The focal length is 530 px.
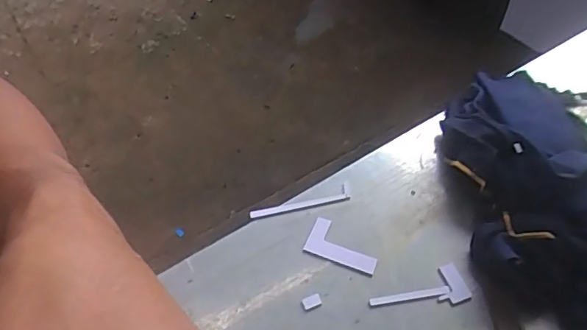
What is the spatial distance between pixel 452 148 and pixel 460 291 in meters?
0.177

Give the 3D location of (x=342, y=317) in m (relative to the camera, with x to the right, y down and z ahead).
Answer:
(0.052, 0.161, 0.557)

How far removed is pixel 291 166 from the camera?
1634mm

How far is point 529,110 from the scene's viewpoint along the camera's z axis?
2.223ft

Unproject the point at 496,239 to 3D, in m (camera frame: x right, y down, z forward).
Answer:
(0.219, 0.081, 0.572)

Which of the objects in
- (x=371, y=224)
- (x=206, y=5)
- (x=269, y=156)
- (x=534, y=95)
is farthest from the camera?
(x=206, y=5)

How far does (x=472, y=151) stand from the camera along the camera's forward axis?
623mm

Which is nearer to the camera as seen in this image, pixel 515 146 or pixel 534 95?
pixel 515 146

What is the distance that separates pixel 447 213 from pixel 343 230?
127 millimetres

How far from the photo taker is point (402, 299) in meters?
0.567

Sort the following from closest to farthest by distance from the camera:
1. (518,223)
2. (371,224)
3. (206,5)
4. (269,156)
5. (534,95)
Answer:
(518,223) < (371,224) < (534,95) < (269,156) < (206,5)

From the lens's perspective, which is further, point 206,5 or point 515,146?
point 206,5

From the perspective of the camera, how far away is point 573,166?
568 mm

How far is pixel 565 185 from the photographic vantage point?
1.858 feet

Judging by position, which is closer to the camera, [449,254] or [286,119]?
[449,254]

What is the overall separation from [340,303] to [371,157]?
0.201m

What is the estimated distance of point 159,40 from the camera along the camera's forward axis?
2.130 meters

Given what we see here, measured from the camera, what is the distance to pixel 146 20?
2194 mm

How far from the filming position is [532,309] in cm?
54.5

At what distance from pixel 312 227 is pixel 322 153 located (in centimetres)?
100.1

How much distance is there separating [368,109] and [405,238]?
117.7cm

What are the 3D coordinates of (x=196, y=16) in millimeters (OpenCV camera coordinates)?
(-407, -623, 2221)

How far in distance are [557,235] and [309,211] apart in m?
0.273
